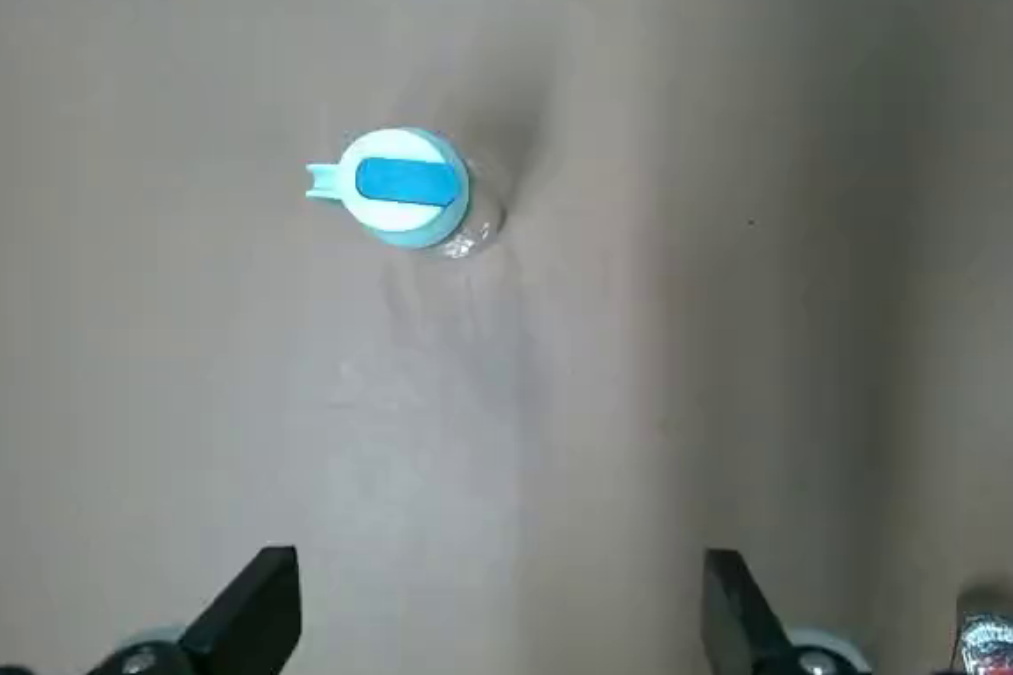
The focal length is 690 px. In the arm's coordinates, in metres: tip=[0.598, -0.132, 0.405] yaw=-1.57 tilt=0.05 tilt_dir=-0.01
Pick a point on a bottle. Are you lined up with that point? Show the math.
Bottle: pixel (398, 189)
Spot straight below the gripper: (540, 360)
Offset right in the picture ≈ -0.069 m
Offset up in the picture ≈ 0.112 m
Picture right, in the arm's axes = (cos(yaw), sin(yaw)) = (cos(-1.57), sin(-1.57)) = (0.001, -1.000)
Picture up, in the arm's axes = (-sin(yaw), cos(yaw)) = (1.000, 0.001)
Move = offset right × picture right + offset up × picture up = -0.069 × (0.001, -1.000) + 0.112 × (1.000, 0.001) = (0.112, 0.069) m
Target = tip + move = (0.598, -0.132) + (0.112, 0.069) = (0.710, -0.063) m
Distance to move = √(0.112² + 0.069²) = 0.132 m
Lined up (within 0.02 m)? 0.132 ≥ 0.02, so no
